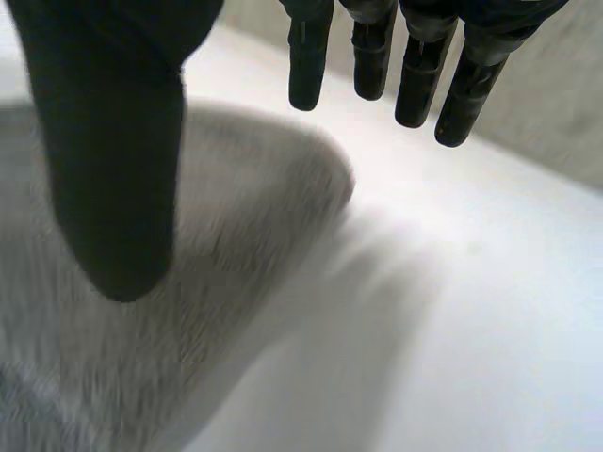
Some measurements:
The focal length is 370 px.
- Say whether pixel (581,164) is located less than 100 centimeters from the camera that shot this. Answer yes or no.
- yes
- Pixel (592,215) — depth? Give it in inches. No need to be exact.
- 18 inches, roughly.
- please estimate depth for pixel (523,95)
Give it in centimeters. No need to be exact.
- Its depth is about 53 centimeters.
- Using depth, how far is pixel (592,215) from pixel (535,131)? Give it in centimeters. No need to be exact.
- Somewhere around 14 centimeters.
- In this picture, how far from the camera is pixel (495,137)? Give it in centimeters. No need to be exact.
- Looks like 57 centimeters.
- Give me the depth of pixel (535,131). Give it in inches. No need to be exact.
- Its depth is about 21 inches.
